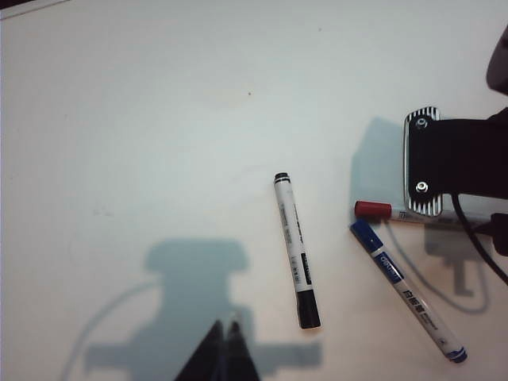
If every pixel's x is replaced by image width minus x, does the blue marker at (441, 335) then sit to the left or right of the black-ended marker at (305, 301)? Left
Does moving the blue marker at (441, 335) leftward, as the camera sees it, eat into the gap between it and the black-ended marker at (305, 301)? Yes
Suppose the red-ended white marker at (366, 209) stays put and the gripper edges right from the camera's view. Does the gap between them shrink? Yes
